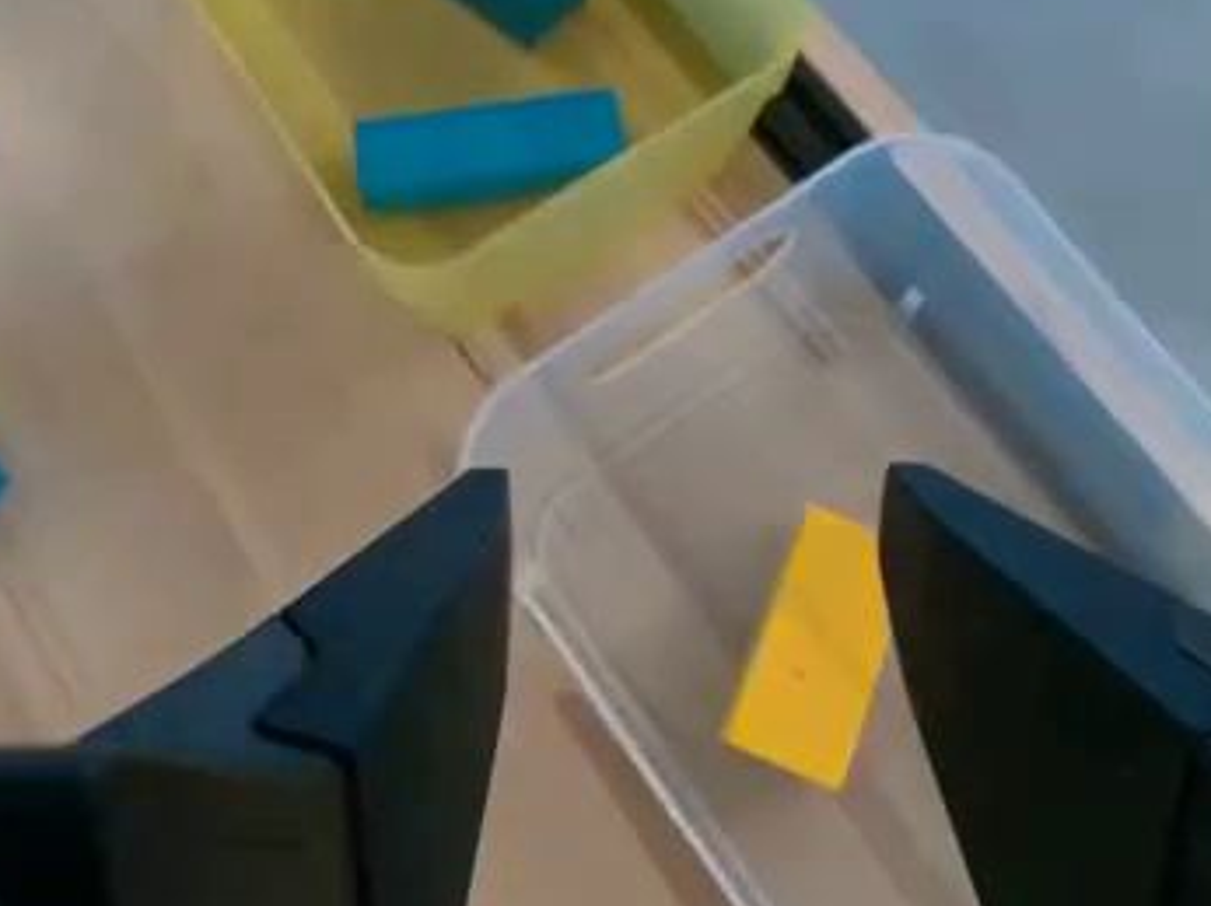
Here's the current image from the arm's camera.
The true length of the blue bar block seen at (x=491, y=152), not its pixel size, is 75 mm.
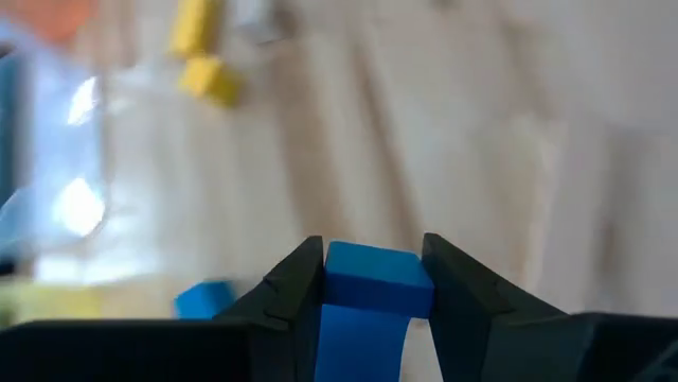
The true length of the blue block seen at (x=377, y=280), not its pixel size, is 27 mm.
